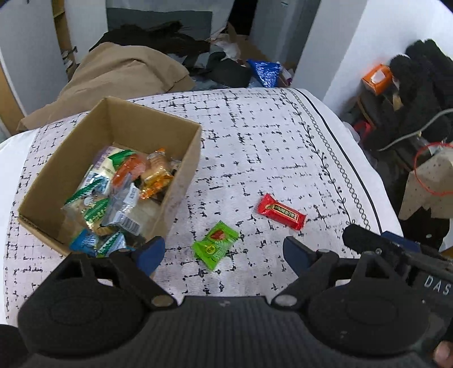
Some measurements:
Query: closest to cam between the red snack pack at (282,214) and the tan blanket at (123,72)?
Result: the red snack pack
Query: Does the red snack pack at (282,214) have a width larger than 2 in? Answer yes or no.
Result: no
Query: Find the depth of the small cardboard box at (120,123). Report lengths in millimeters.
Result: 275 mm
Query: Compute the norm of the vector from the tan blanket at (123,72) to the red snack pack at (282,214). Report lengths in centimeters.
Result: 62.0 cm
